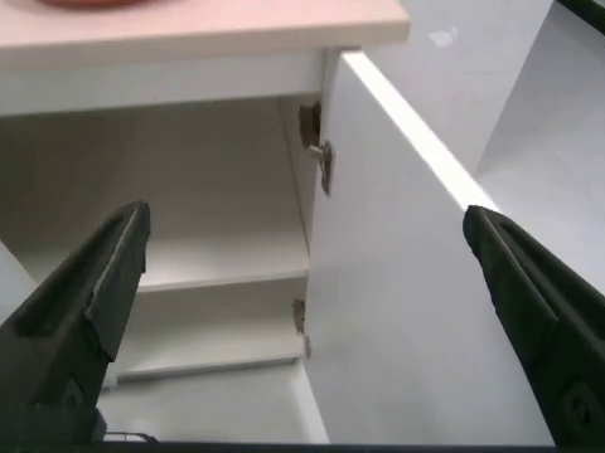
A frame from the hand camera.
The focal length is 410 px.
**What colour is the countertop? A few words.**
Pale pink

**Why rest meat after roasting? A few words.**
To keep it juicy

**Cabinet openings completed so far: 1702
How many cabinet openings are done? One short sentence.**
1702 cabinet openings have been completed.

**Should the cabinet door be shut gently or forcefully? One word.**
Gently

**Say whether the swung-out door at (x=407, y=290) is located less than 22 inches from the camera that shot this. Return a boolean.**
true

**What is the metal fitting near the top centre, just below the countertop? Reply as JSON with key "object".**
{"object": "hinge"}

